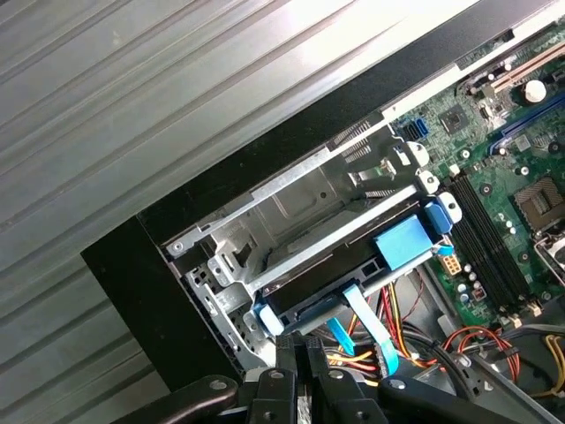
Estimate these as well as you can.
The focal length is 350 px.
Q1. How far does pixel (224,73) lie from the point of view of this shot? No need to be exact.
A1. 34 cm

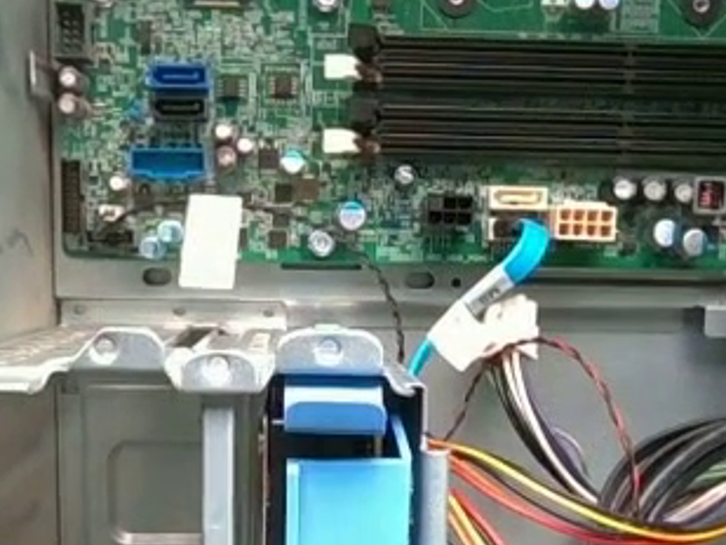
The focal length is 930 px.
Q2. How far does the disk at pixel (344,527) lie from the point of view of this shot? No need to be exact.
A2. 15 cm

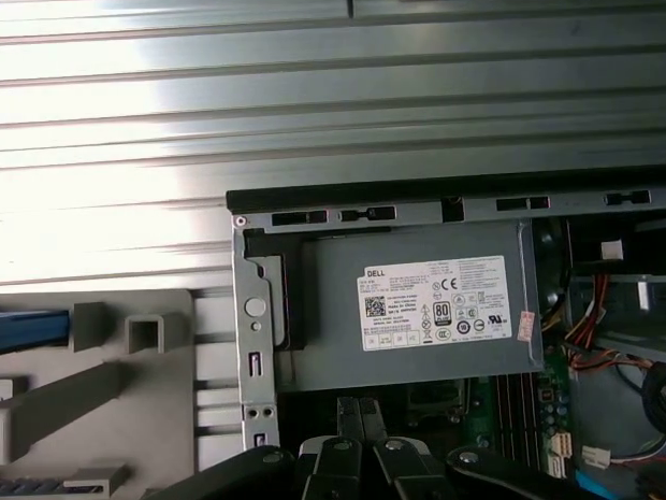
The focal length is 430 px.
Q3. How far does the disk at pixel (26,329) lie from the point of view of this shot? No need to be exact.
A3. 28 cm

